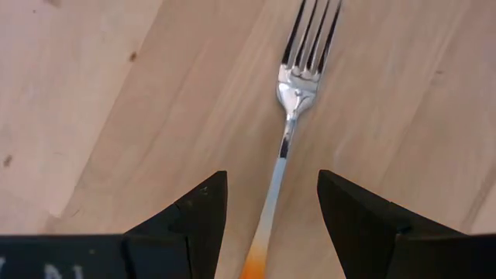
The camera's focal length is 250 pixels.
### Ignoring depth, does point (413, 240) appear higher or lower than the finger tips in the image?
lower

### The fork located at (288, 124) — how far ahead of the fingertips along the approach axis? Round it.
2 centimetres

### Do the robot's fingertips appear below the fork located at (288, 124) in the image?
yes

